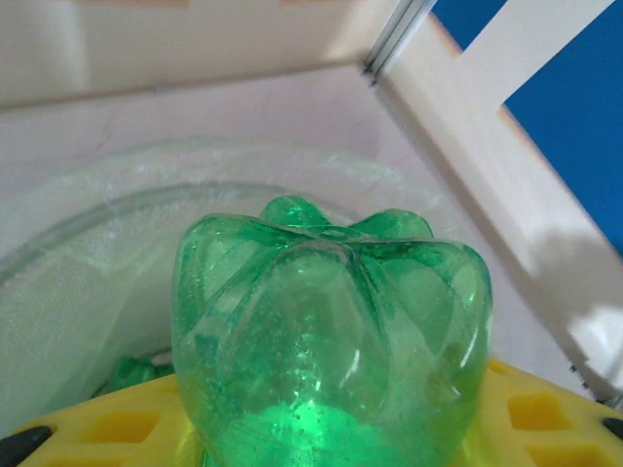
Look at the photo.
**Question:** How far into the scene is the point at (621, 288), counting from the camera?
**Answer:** Along the camera's viewing axis, the point at (621, 288) is 58.9 centimetres out.

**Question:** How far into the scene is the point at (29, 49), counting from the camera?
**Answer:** Along the camera's viewing axis, the point at (29, 49) is 43.4 centimetres out.

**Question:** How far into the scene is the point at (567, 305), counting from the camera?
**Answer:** Along the camera's viewing axis, the point at (567, 305) is 66.3 centimetres out.

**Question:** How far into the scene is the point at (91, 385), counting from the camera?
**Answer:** Along the camera's viewing axis, the point at (91, 385) is 31.3 centimetres out.

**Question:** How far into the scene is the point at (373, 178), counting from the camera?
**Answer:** Along the camera's viewing axis, the point at (373, 178) is 20.7 centimetres out.

